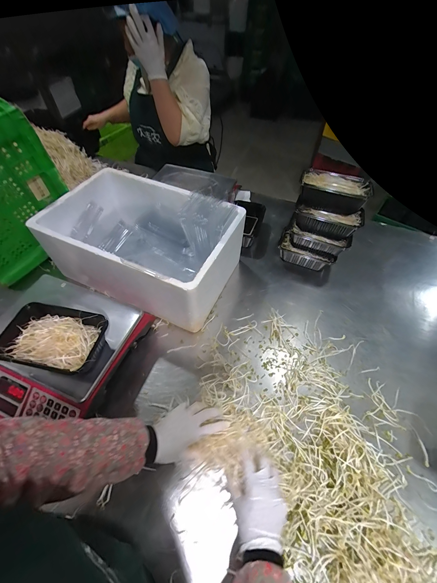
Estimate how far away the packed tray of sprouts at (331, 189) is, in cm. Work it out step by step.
Endpoints: (301, 181), (372, 194)
Physical size ~ 19.5 cm
Size in the image = sqrt((372 - 301)**2 + (194 - 181)**2) = 72 px
Focal length ~ 250 px
Depth = focal length * physical size / size in the image = 250 * 19.5 / 72 = 67.7 cm
